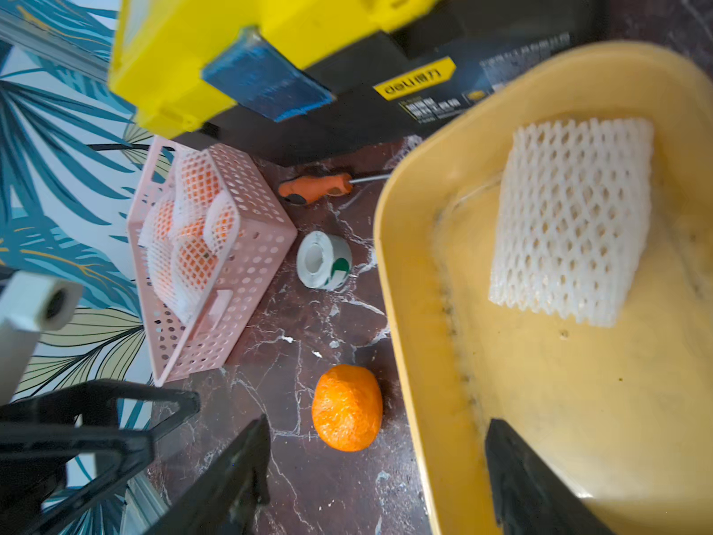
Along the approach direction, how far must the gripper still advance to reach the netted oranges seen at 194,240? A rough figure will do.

approx. 32 cm

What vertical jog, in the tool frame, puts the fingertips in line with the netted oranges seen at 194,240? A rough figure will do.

down by 7 cm

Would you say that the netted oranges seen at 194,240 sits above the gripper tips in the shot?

yes

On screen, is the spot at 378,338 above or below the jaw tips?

above

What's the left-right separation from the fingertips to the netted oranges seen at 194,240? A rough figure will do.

left by 25 cm

